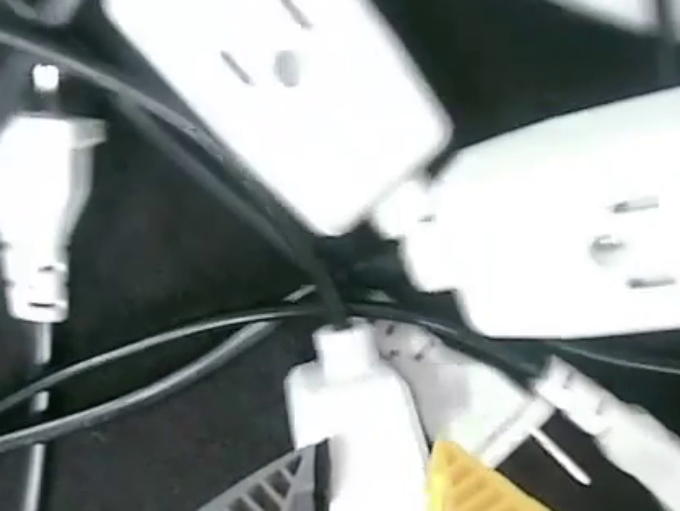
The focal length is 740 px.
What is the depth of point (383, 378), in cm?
13.7
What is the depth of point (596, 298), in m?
0.117
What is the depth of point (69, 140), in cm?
13.1
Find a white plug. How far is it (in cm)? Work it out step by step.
Position in the image: (656, 212)
Edges: (585, 111), (610, 335)
Size in the image = sqrt((610 - 585)^2 + (335 - 111)^2) = 225 px
Actual size: about 3.5 cm
Distance = focal length * actual size / size in the image = 740 * 3.5 / 225 = 11.5 cm
